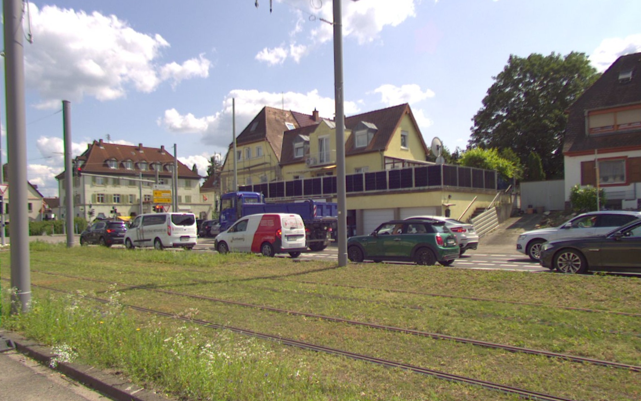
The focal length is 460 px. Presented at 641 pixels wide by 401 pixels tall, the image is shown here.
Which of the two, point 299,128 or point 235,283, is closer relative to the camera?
point 235,283

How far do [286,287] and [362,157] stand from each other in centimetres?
2563

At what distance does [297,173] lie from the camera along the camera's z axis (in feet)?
133

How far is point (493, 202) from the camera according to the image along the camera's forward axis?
30.8 m

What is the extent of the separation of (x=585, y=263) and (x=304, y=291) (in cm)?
677

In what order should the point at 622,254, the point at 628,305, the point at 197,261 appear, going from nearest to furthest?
1. the point at 628,305
2. the point at 622,254
3. the point at 197,261

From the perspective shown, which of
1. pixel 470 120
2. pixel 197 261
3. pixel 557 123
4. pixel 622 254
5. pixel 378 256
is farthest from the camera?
pixel 470 120

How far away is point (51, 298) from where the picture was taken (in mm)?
10084

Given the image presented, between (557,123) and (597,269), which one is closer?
(597,269)

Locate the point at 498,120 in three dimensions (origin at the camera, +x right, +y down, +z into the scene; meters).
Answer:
(16.08, -6.97, 42.40)

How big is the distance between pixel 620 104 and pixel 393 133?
14103 mm

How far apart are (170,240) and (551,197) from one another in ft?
74.4

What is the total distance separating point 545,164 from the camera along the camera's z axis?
37.3 meters

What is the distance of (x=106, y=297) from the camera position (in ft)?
33.7

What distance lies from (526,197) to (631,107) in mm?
7225

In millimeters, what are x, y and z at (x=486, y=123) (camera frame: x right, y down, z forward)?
(15207, -6868, 43158)

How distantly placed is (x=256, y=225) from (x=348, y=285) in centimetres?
810

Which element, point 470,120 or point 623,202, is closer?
point 623,202

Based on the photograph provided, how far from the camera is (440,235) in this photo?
13.6 meters

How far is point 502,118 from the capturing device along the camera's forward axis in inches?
1680

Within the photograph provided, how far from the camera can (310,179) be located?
3898 cm

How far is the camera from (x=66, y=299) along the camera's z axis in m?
9.85

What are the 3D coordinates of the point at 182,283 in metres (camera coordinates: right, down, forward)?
(-3.75, 2.18, 12.26)
